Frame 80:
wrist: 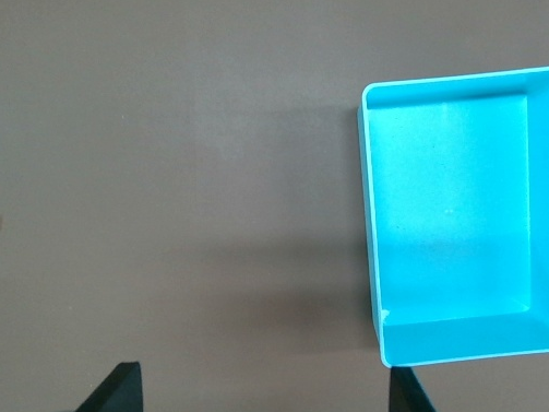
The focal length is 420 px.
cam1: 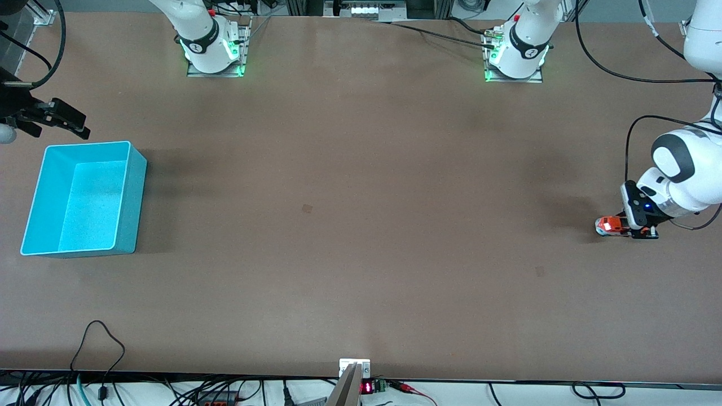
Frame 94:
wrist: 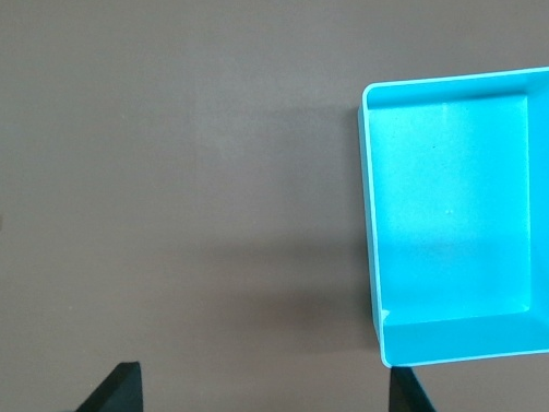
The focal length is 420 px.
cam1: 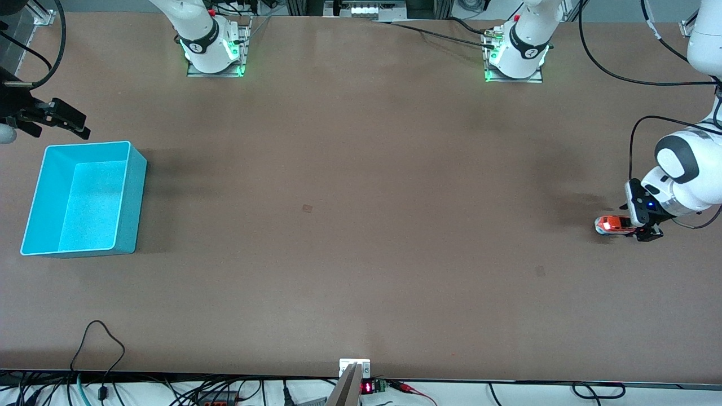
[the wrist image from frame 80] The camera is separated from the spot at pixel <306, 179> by 21.9in.
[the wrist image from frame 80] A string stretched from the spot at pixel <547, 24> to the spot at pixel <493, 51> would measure 2.9in.
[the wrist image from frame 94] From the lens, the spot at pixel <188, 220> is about 22.4in away.
